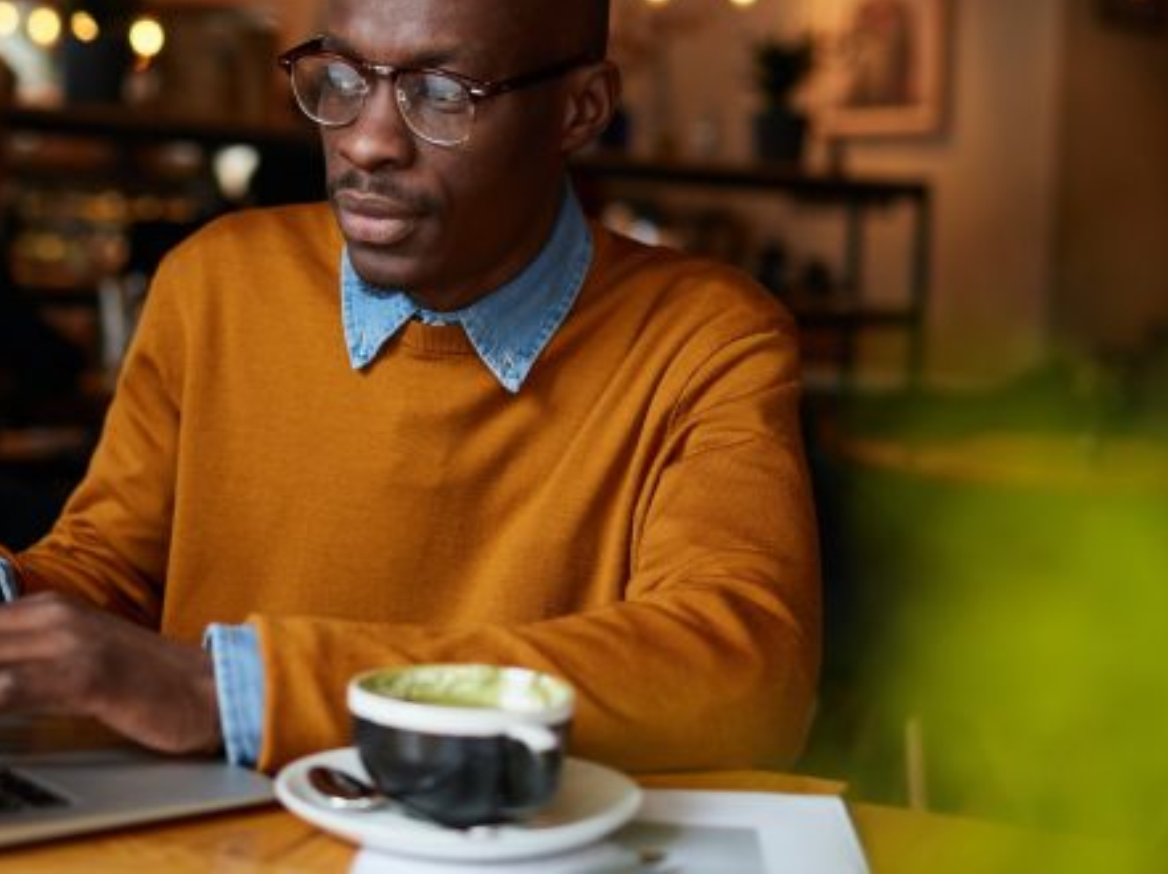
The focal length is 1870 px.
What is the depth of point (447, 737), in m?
0.83
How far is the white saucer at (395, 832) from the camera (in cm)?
83.9
